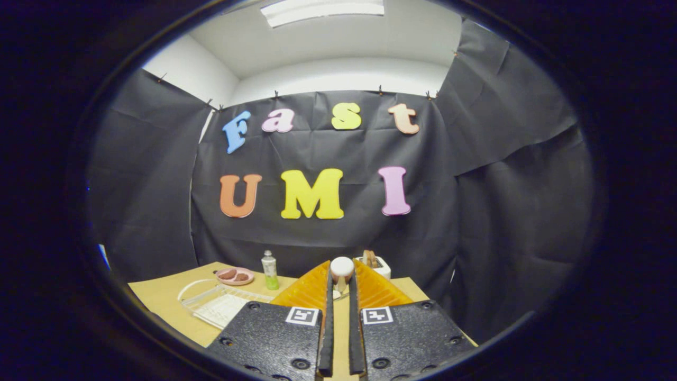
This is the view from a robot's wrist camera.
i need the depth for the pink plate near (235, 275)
approximately 64.1 cm
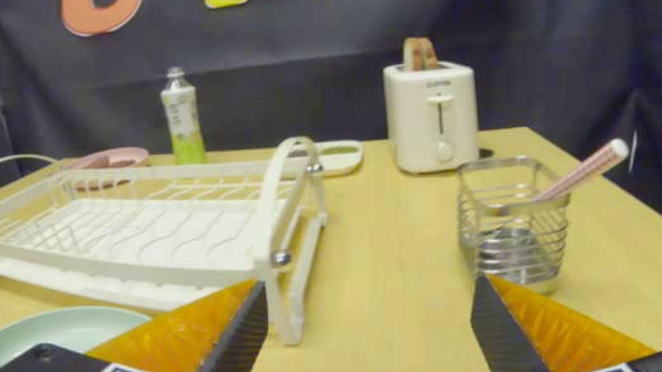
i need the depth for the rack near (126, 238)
approximately 44.9 cm
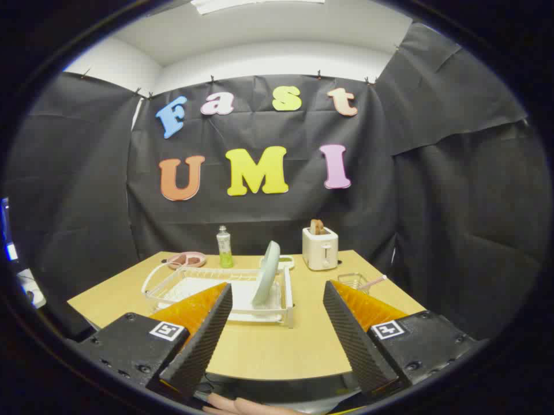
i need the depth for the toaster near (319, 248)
approximately 71.8 cm
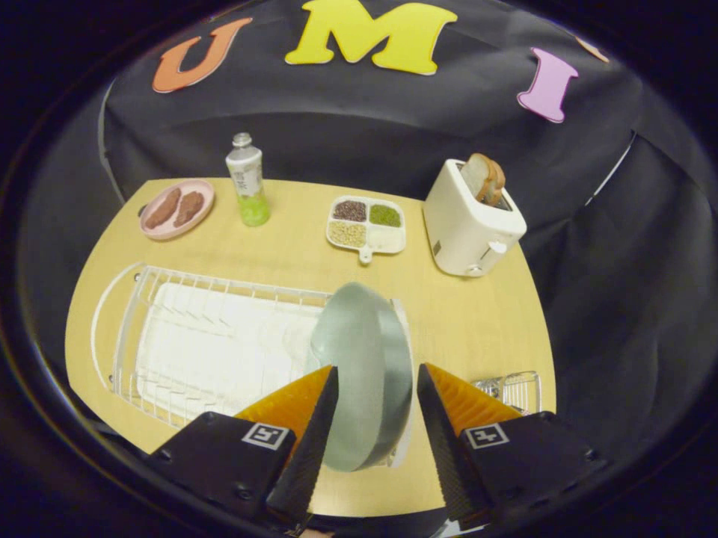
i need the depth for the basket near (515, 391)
approximately 33.7 cm
